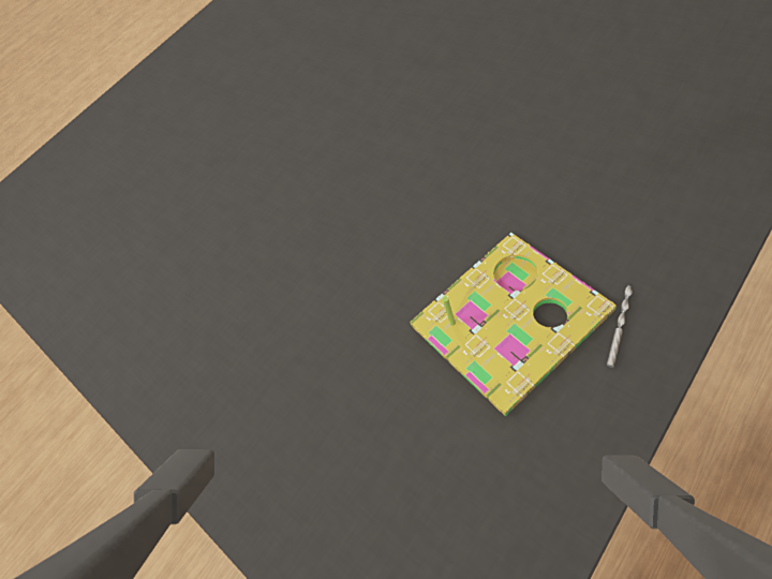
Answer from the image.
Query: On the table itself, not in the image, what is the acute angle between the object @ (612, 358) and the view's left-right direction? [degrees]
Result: about 66°
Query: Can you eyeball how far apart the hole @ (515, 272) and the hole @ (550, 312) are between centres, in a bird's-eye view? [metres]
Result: about 0.054 meters
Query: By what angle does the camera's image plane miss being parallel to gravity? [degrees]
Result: about 56°
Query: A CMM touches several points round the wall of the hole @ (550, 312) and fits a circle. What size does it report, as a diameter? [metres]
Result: about 0.031 meters
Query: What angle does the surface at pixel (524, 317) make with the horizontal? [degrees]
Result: about 0°
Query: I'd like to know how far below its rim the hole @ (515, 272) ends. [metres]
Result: about 0.008 meters
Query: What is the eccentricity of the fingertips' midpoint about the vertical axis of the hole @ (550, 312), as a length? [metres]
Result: about 0.207 meters
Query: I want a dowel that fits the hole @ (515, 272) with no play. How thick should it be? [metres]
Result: about 0.043 meters
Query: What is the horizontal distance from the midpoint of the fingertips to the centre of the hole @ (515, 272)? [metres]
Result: about 0.246 meters
